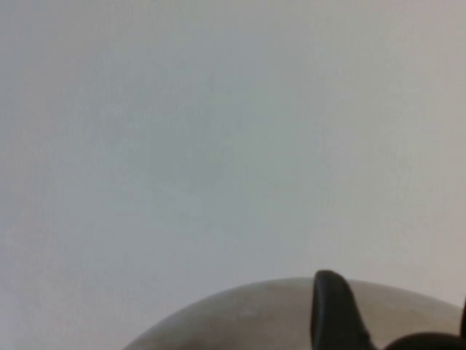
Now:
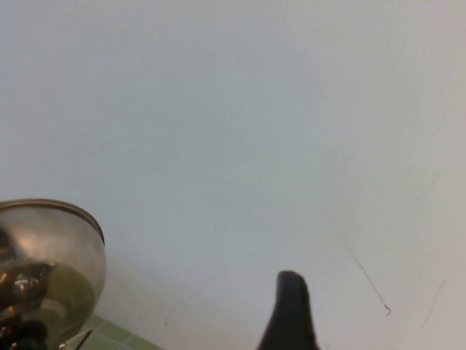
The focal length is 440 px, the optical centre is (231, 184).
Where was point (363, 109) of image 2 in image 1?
[444, 242]
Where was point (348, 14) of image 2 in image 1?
[419, 152]
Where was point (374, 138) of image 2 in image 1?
[459, 273]
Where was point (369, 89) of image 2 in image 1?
[448, 223]
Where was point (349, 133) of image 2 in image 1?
[431, 267]
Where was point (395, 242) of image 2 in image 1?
out of view
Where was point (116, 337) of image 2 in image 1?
out of view
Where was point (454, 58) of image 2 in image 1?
out of view
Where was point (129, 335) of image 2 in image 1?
out of view
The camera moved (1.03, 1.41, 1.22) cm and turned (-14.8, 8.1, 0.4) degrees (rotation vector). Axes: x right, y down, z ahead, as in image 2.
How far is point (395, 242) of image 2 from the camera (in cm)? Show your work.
Same point in image 1: out of view, so can't triangulate
Estimated depth ≈ 46.2 cm
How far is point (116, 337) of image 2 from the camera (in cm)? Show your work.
Same point in image 1: out of view, so can't triangulate
Estimated depth ≈ 59.9 cm
